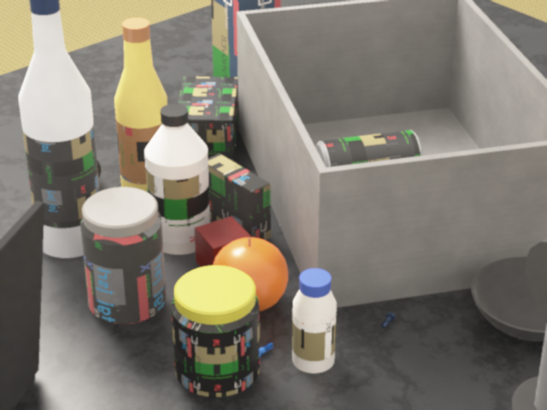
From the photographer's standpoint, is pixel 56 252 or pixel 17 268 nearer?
pixel 17 268

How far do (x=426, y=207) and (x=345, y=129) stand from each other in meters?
0.382

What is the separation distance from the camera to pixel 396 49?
1.576 metres

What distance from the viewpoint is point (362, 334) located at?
1235mm

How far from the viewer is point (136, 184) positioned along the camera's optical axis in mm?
1406

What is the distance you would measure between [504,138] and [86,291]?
541 mm

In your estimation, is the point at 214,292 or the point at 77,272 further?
the point at 77,272

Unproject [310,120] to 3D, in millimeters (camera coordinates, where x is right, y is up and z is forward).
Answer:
(50, 114, 1603)

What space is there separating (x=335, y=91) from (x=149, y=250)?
47.7 cm

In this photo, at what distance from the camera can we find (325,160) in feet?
4.644

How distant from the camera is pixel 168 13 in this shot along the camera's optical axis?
3753mm

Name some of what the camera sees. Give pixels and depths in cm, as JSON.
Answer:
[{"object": "jar", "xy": [123, 255], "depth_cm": 119.4}]

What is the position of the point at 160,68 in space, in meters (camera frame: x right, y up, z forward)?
(-0.165, 0.199, 1.750)

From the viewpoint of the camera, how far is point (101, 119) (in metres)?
1.622

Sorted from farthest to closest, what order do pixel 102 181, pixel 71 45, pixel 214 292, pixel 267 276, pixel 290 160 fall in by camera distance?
pixel 71 45 → pixel 102 181 → pixel 290 160 → pixel 267 276 → pixel 214 292

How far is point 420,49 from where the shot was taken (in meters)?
1.585

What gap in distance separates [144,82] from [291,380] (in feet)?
1.275

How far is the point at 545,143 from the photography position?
4.022ft
